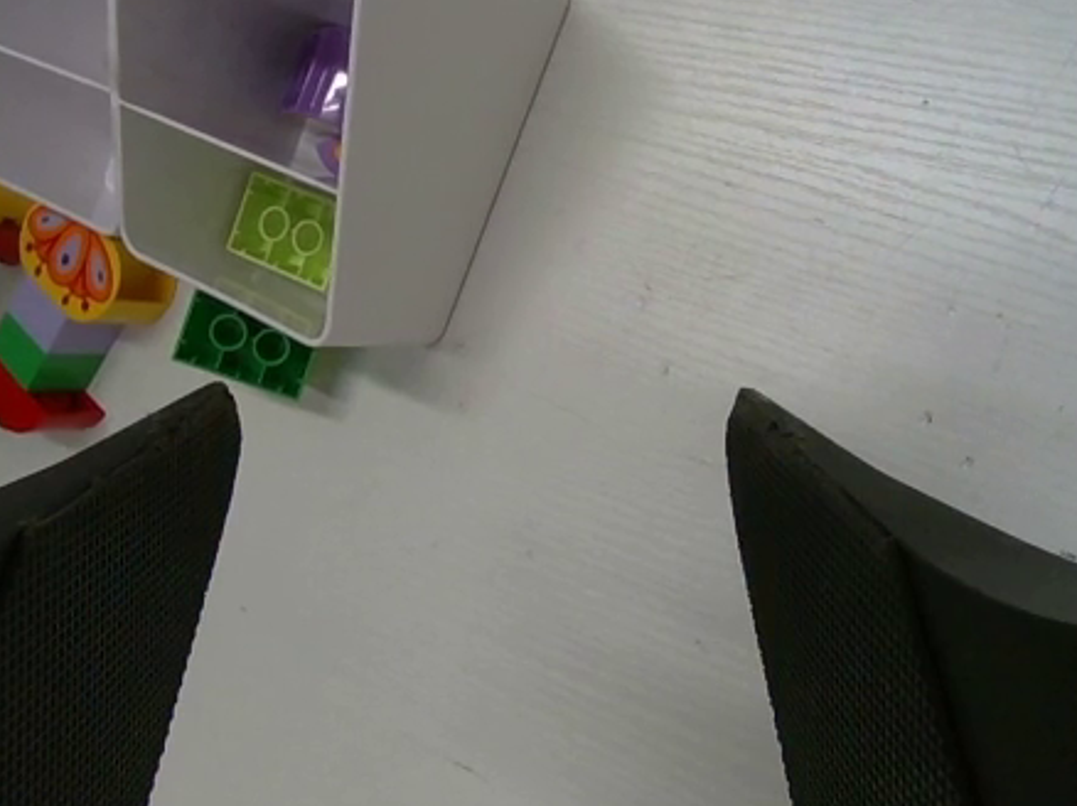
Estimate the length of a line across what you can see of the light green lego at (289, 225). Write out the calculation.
True size ≈ 3.2 cm
Edges: (275, 269), (303, 188)
Size in pixels = sqrt((303 - 275)^2 + (269 - 188)^2) = 86 px
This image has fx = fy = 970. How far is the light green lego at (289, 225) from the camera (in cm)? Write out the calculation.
Depth = focal length * true size / size in pixels = 970 * 3.2 / 86 = 36.1 cm
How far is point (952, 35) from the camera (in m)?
0.291
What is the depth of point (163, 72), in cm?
31.6
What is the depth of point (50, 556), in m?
0.090
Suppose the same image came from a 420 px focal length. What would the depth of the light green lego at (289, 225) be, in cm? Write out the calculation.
Depth = focal length * true size / size in pixels = 420 * 3.2 / 86 = 15.6 cm
